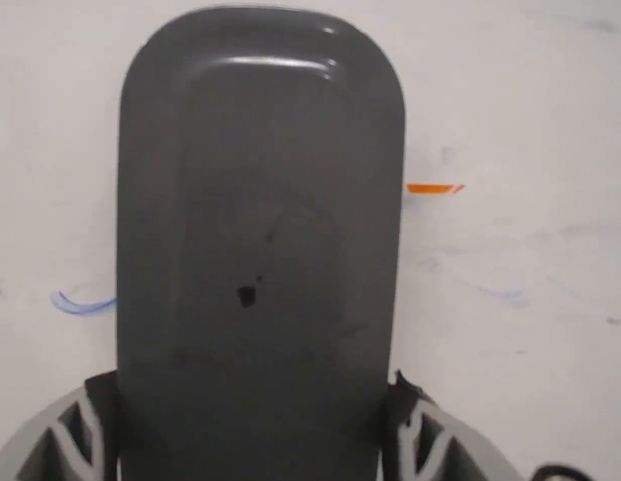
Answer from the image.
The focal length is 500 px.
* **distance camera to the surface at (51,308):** 13 cm
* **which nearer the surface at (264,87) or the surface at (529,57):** The surface at (264,87)
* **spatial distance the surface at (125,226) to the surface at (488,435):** 11 cm
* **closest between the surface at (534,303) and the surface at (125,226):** The surface at (125,226)
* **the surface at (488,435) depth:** 13 cm
